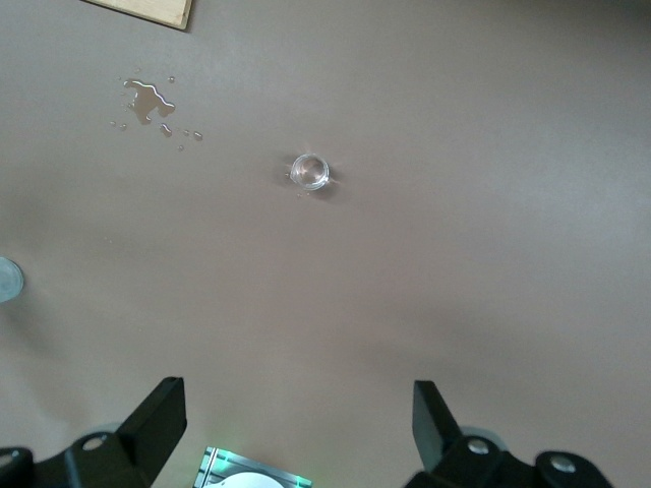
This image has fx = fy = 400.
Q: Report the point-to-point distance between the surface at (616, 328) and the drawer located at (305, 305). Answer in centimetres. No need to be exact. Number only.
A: not in view
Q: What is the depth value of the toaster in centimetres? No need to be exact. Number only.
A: no toaster visible
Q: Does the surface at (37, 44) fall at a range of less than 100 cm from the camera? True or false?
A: true
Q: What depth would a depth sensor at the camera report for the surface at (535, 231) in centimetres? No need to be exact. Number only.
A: 59
